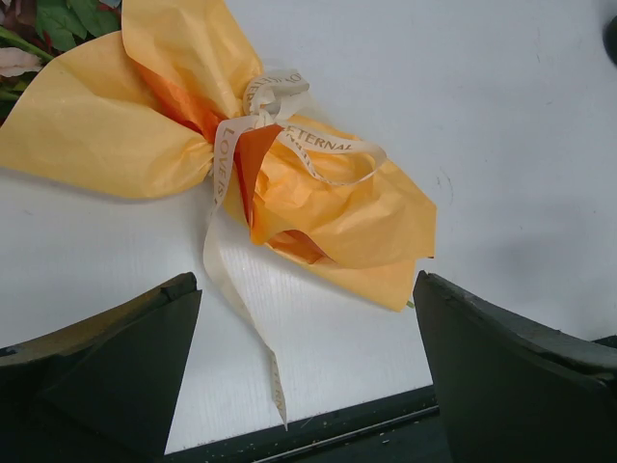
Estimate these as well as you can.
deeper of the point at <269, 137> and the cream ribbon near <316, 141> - the cream ribbon near <316, 141>
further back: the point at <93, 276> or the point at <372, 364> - the point at <372, 364>
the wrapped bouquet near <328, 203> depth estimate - 35.6 cm
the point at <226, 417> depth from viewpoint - 34.5 cm
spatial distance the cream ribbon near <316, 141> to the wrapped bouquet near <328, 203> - 5.8 cm
